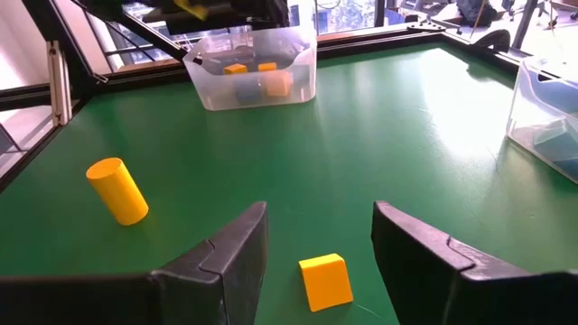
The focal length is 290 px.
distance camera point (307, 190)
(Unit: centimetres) 29.8 centimetres
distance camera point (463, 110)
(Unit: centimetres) 39.3 centimetres
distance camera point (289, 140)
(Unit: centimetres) 37.3 centimetres
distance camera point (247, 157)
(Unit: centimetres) 35.1 centimetres
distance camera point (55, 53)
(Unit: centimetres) 49.5 centimetres
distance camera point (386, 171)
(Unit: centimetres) 31.0 centimetres
